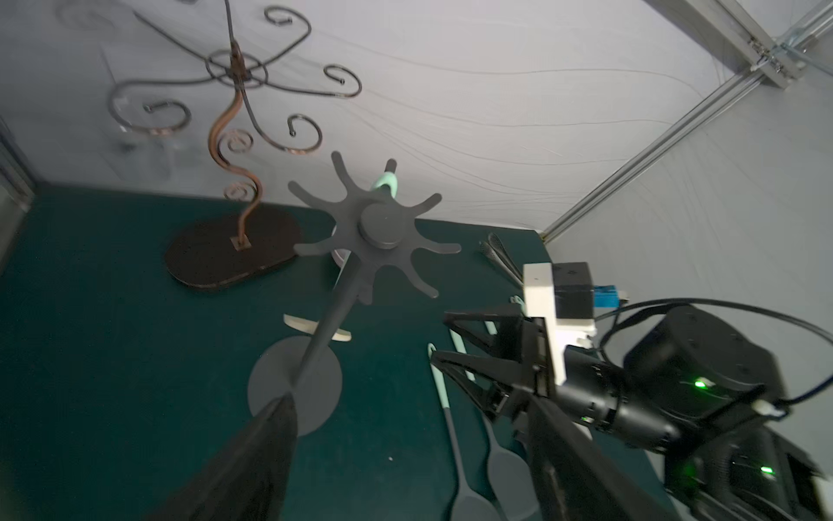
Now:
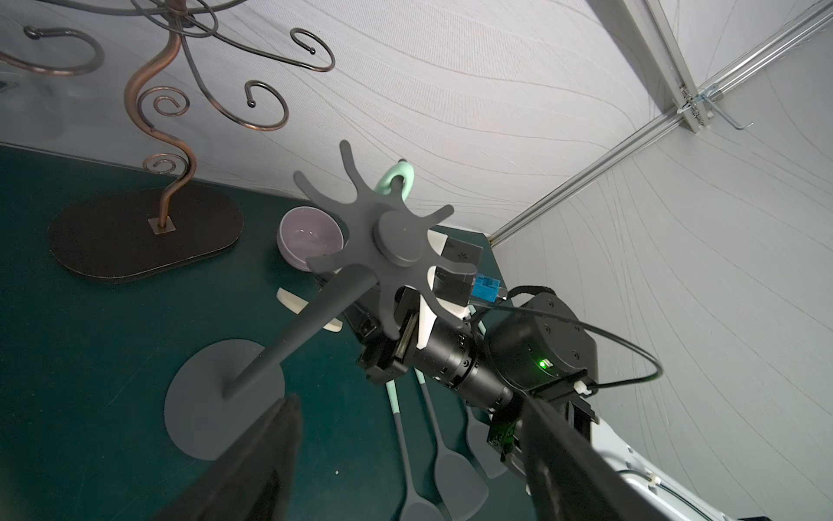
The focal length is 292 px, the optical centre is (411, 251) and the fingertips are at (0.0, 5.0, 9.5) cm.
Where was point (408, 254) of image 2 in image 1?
[387, 237]
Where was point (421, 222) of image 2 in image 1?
[407, 210]
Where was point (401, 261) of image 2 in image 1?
[382, 244]
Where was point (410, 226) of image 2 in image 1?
[393, 215]
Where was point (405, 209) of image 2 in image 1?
[392, 201]
